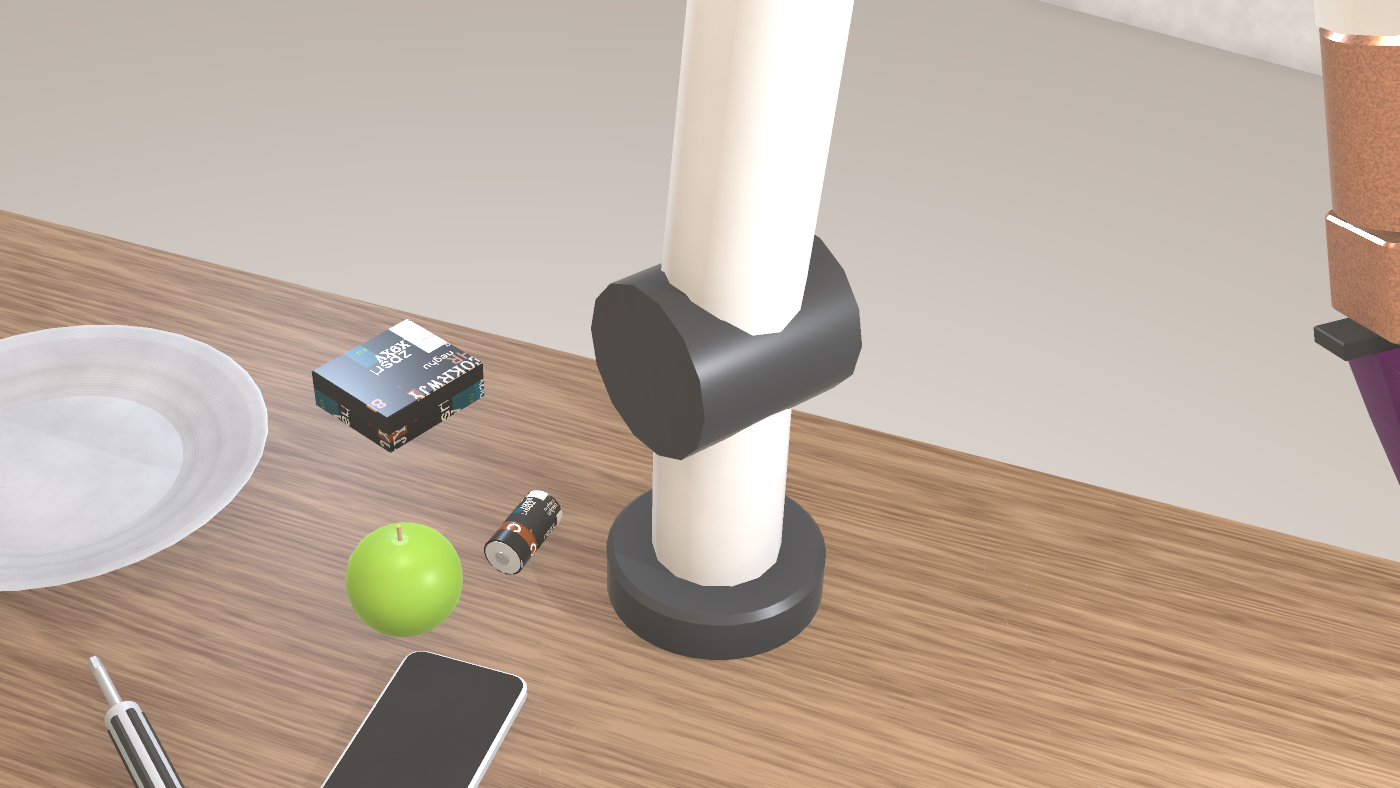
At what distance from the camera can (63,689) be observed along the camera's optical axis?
3.013ft

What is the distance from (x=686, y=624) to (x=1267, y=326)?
2033 millimetres

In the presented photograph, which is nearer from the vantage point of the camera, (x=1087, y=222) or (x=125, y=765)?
(x=125, y=765)

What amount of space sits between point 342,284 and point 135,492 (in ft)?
5.703

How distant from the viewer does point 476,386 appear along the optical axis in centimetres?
112.4

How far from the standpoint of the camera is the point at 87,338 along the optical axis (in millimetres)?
1142

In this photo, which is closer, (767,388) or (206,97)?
(767,388)

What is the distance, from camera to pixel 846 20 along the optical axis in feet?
2.439

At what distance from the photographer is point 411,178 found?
9.917ft

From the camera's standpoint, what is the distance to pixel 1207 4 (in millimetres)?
3503

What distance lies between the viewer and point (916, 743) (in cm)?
90.5

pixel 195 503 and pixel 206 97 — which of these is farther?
pixel 206 97

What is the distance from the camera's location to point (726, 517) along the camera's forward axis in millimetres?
916

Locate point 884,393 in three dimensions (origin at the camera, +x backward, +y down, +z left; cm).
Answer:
(-255.6, -0.1, -27.9)

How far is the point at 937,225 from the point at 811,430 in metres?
1.887

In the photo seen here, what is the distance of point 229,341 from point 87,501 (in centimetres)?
18.2

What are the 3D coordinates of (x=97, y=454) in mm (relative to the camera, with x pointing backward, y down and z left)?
(-1070, 38, 381)
